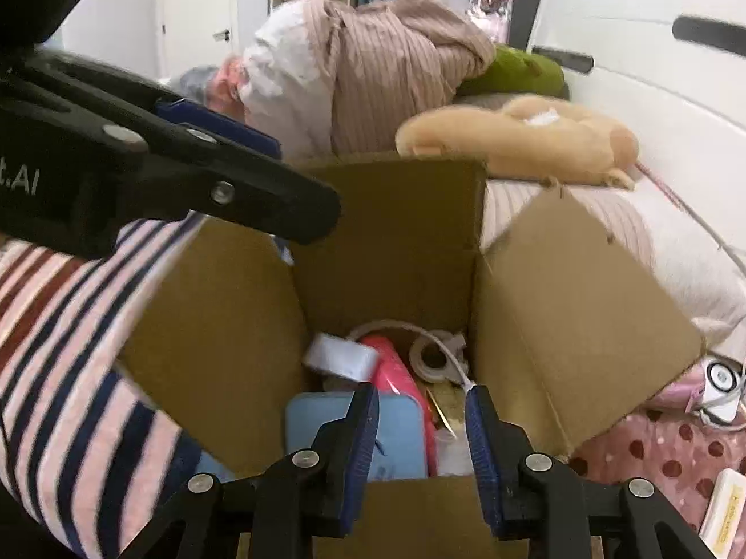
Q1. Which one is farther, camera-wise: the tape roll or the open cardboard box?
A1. tape roll

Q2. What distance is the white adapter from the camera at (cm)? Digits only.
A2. 24.8

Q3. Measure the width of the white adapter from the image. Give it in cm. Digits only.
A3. 2.8

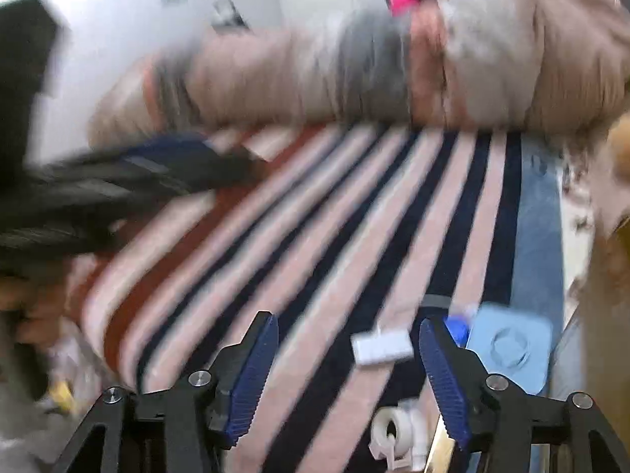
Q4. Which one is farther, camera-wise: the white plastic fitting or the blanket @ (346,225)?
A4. blanket

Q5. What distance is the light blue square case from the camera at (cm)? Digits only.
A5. 23.5

